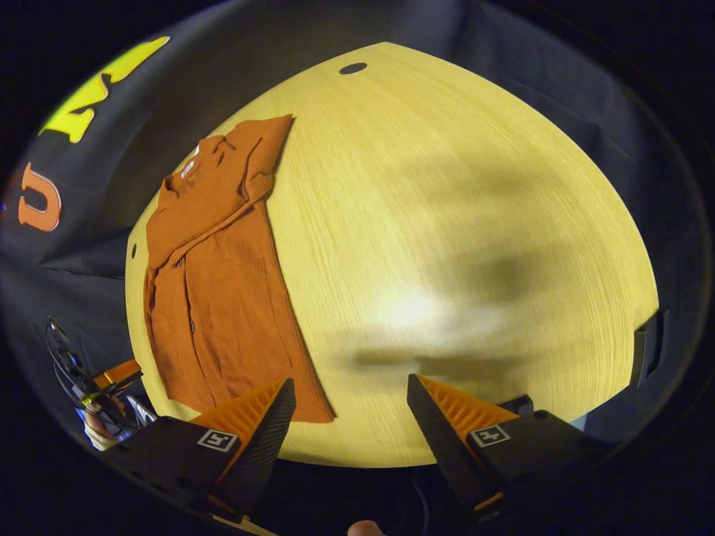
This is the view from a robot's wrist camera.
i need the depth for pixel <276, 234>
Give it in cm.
26.9 cm
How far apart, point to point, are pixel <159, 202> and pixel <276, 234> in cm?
47.6 cm
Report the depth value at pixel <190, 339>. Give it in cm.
29.2 cm
